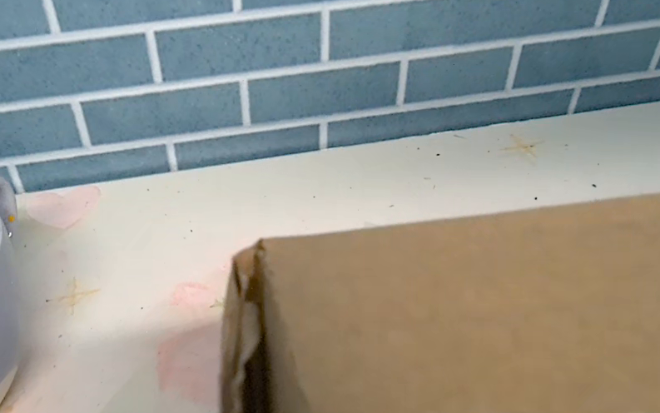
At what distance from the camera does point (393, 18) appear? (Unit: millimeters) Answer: I'd say 440 mm.
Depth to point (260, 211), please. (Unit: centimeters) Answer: 38.2 cm or so.
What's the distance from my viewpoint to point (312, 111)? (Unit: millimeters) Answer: Looks like 464 mm.
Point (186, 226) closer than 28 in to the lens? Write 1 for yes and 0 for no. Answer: 1
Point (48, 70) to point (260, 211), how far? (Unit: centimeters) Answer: That's roughly 18.3 cm.
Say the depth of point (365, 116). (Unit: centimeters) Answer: Roughly 47.9 cm.
